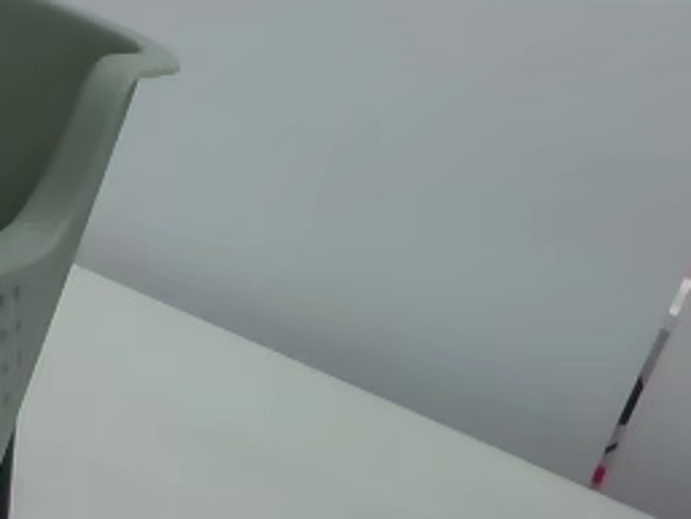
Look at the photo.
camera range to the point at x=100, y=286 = 0.887 m
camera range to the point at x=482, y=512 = 0.763 m
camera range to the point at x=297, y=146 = 0.929 m
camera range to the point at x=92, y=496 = 0.607 m
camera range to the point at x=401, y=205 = 0.921 m
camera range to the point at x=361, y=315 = 0.933 m
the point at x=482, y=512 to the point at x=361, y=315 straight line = 0.197 m
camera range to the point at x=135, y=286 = 0.961 m
